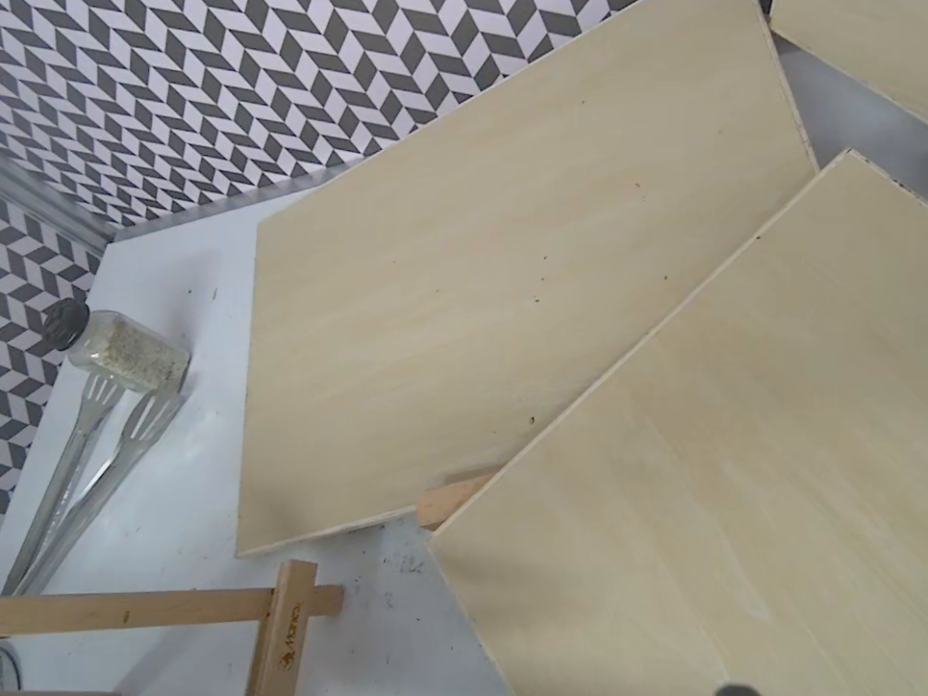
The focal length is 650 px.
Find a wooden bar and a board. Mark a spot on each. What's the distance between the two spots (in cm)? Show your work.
Wooden bar: pixel (134, 611), depth ≈ 32.5 cm
Board: pixel (467, 275), depth ≈ 42.9 cm
Offset in the image plane ≈ 24.4 cm
Depth offset = 42.9 - 32.5 = 10.4 cm
Straight-line distance = √(offset in the image plane² + depth offset²) = √(24.4² + 10.4²) = 26.5 cm
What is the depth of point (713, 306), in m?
0.304
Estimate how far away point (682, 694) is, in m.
0.253
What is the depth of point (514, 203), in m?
0.431
